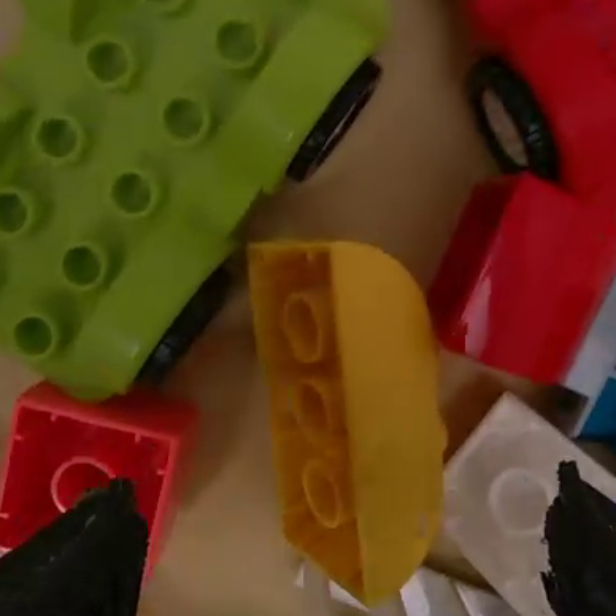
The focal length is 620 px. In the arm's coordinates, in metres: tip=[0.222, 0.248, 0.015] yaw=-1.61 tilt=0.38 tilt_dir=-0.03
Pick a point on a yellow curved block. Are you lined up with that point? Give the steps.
Yellow curved block: pixel (365, 411)
Going straight down, the gripper lands at: (342, 494)
Error right in the picture ≈ 0.004 m
Error up in the picture ≈ 0.014 m
Picture right, in the arm's axes = (cos(yaw), sin(yaw)) = (cos(-1.61), sin(-1.61)) = (-0.039, -0.999)
Picture up, in the arm's axes = (-sin(yaw), cos(yaw)) = (0.999, -0.039)
Move = error right × picture right + error up × picture up = 0.004 × (-0.039, -0.999) + 0.014 × (0.999, -0.039) = (0.014, -0.005) m
Goal = tip + move = (0.222, 0.248) + (0.014, -0.005) = (0.236, 0.243) m
Length of the move = √(0.014² + (-0.005)²) = 0.015 m
Lined up (within 0.02 m)? 0.015 < 0.02, so yes
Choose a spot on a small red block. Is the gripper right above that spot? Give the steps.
Small red block: pixel (88, 469)
Going straight down, the gripper lands at: (342, 494)
Error right in the picture ≈ -0.050 m
Error up in the picture ≈ -0.003 m
Picture right, in the arm's axes = (cos(yaw), sin(yaw)) = (cos(-1.61), sin(-1.61)) = (-0.039, -0.999)
Picture up, in the arm's axes = (-sin(yaw), cos(yaw)) = (0.999, -0.039)
Move = error right × picture right + error up × picture up = -0.050 × (-0.039, -0.999) + (-0.003) × (0.999, -0.039) = (-0.001, 0.050) m
Goal = tip + move = (0.222, 0.248) + (-0.001, 0.050) = (0.221, 0.298) m
Length of the move = √((-0.001)² + 0.050²) = 0.050 m
Lined up (within 0.02 m)? 0.050 ≥ 0.02, so no
